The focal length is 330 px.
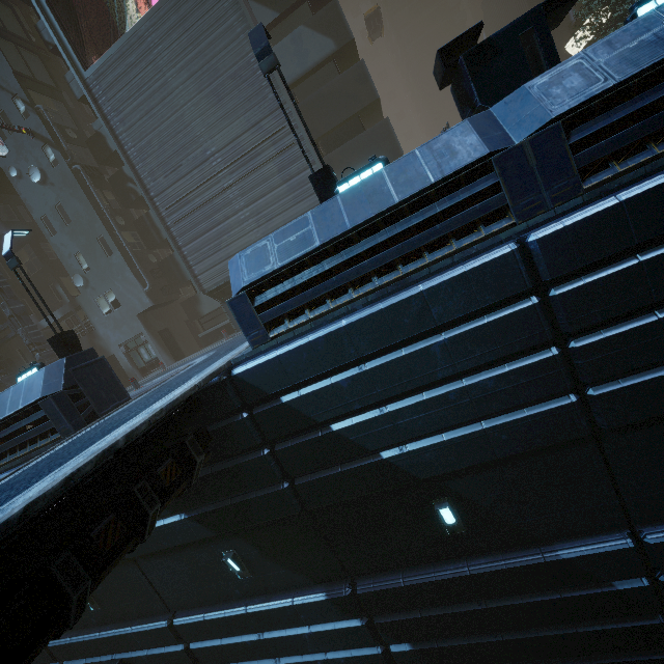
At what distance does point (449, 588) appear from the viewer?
7.27m

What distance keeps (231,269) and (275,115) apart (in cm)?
1201

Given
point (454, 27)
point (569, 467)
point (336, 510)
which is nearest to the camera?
point (569, 467)

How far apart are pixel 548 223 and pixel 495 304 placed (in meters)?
1.50

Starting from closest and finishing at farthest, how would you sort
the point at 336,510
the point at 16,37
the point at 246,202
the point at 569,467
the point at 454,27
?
1. the point at 569,467
2. the point at 336,510
3. the point at 246,202
4. the point at 16,37
5. the point at 454,27

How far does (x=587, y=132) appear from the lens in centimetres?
499

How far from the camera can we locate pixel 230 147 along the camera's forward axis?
16469 millimetres

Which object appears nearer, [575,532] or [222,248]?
[575,532]

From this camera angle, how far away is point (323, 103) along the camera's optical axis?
17.8 m

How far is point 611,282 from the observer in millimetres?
5062

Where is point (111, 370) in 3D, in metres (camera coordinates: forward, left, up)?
(10.59, 7.03, -1.24)

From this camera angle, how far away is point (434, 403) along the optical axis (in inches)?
243

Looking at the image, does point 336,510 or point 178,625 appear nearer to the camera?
point 336,510

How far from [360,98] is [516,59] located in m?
12.8

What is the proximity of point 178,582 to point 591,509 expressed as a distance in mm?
10489

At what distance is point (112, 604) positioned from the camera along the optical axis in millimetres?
10375

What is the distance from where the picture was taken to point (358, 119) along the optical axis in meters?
18.1

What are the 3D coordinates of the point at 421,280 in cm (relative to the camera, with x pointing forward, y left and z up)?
(603, -163, 93)

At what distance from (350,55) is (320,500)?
21.5m

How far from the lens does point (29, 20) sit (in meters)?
24.2

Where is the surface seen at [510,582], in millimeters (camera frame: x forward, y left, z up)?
(6906, -3723, -5212)

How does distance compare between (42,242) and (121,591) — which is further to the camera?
(42,242)

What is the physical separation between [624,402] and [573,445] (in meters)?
1.17
